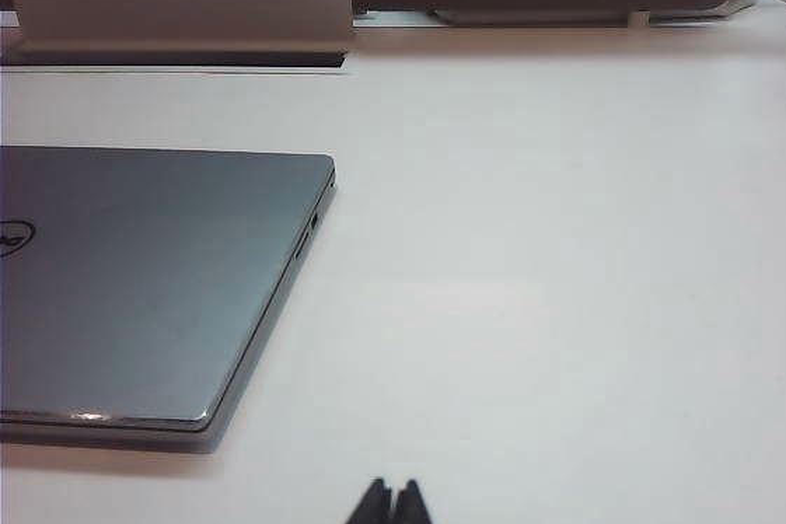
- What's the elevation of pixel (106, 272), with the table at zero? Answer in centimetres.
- 2.0 cm
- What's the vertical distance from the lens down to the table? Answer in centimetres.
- 21.4 cm
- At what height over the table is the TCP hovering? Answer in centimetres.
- 12.8 cm
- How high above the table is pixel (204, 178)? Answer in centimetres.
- 2.1 cm
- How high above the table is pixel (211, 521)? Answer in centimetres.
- 0.0 cm
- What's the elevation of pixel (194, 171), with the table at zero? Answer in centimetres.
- 2.1 cm
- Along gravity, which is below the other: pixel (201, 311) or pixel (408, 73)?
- Pixel (408, 73)
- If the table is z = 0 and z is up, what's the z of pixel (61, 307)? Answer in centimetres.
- 2.1 cm
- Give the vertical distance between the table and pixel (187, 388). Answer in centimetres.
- 2.0 cm
